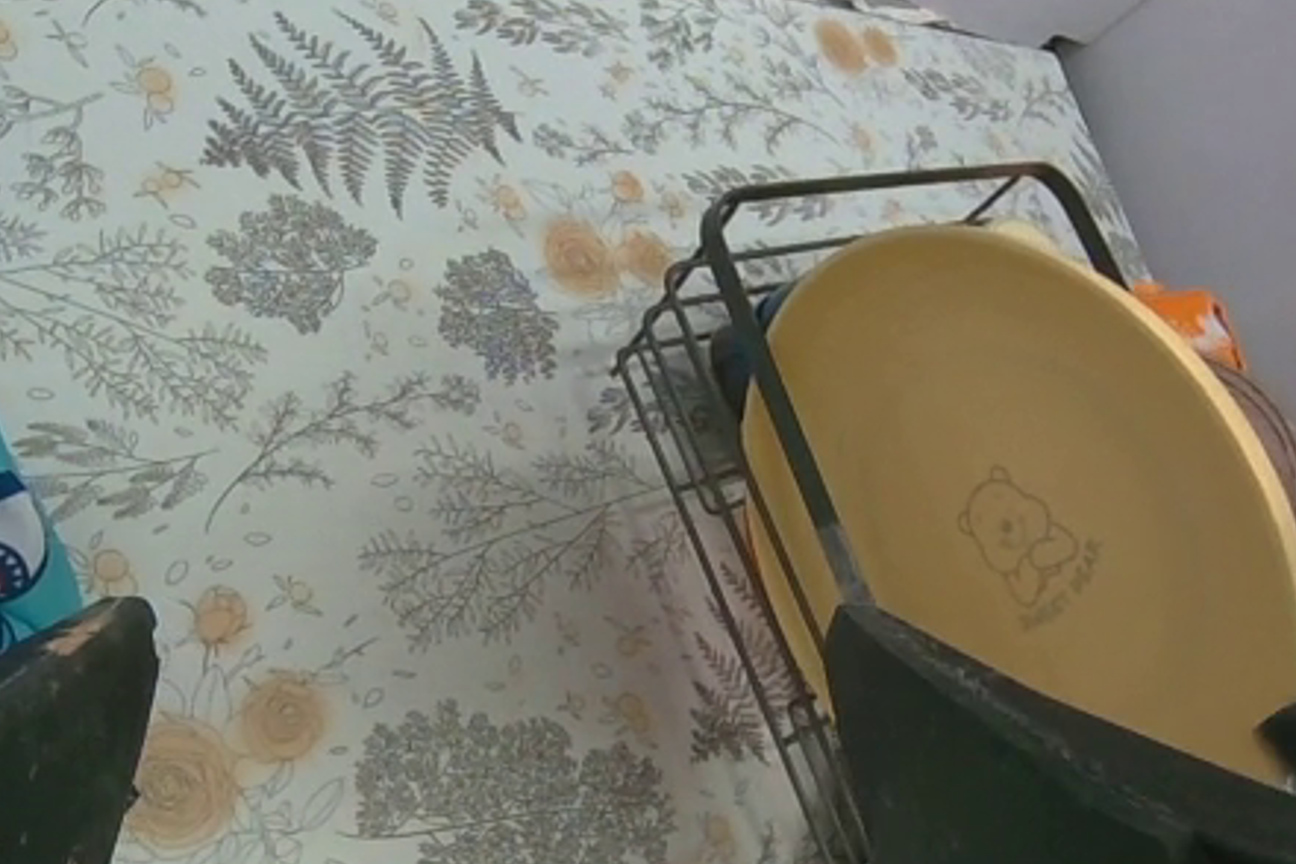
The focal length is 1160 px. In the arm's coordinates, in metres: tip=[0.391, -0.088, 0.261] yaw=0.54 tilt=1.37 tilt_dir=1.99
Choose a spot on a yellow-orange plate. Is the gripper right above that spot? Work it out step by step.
Yellow-orange plate: at (1062, 501)
Going straight down, the gripper lands at: (81, 862)
Error right in the image ≈ 0.205 m
Error up in the image ≈ 0.088 m
Image right, in the arm's axes = (cos(yaw), sin(yaw)) = (cos(0.54), sin(0.54)) = (0.858, 0.514)
Image up, in the arm's axes = (-sin(yaw), cos(yaw)) = (-0.514, 0.858)
Move = error right * image right + error up * image up = 0.205 * (0.858, 0.514) + 0.088 * (-0.514, 0.858) = (0.131, 0.181) m
Target = tip + move = (0.391, -0.088) + (0.131, 0.181) = (0.522, 0.093) m
Distance to move = sqrt(0.131^2 + 0.181^2) = 0.223 m
Lined up (within 0.02 m)? 0.223 >= 0.02, so no
